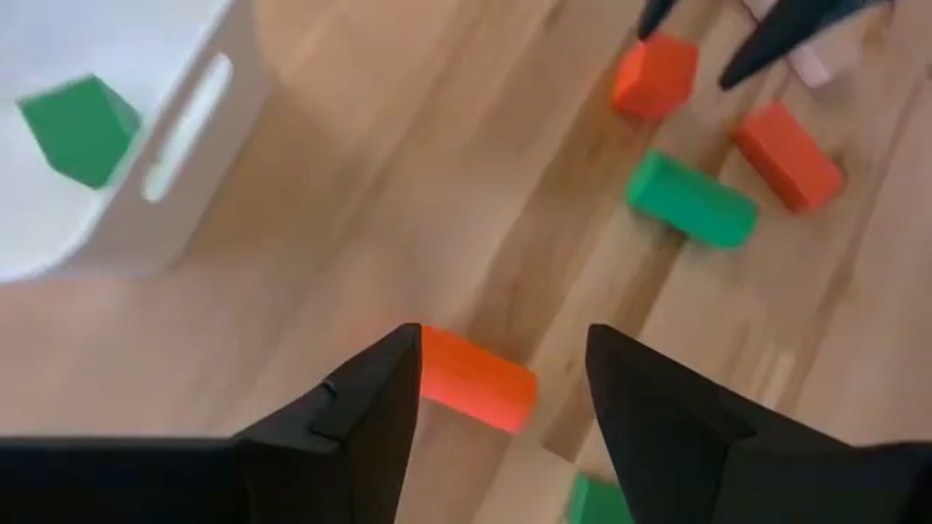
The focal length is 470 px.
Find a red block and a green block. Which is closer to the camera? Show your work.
Red block: pixel (474, 382), depth ≈ 20.7 cm
Green block: pixel (80, 130), depth ≈ 18.5 cm
Comparison: 18.5 < 20.7
Closer: green block
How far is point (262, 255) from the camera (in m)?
0.22
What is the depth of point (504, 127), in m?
0.25
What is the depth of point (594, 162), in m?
0.26
